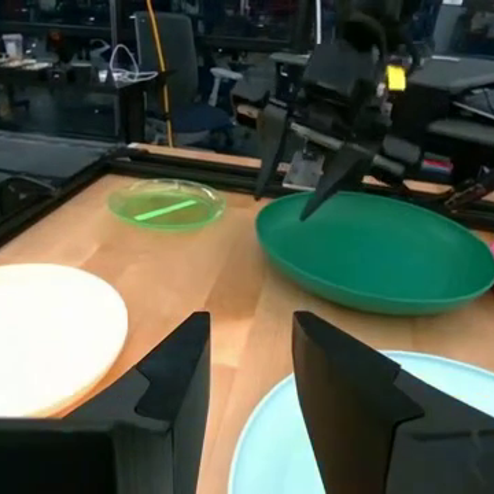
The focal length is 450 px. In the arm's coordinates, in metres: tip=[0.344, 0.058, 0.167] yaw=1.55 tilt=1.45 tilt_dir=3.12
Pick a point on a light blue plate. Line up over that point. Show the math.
Light blue plate: at (273, 461)
Spot straight below the gripper: below the image
Gap right in the image ≈ 0.039 m
Gap up in the image ≈ 0.090 m
Image right, in the arm's axes = (cos(yaw), sin(yaw)) = (cos(1.55), sin(1.55)) = (0.021, 1.000)
Image up, in the arm's axes = (-sin(yaw), cos(yaw)) = (-1.000, 0.021)
Move = gap right × image right + gap up × image up = 0.039 × (0.021, 1.000) + 0.090 × (-1.000, 0.021) = (-0.089, 0.041) m
Target = tip + move = (0.344, 0.058) + (-0.089, 0.041) = (0.255, 0.099) m
Length of the move = √((-0.089)² + 0.041²) = 0.098 m
Lined up before the move (within 0.02 m)? 0.098 ≥ 0.02, so no
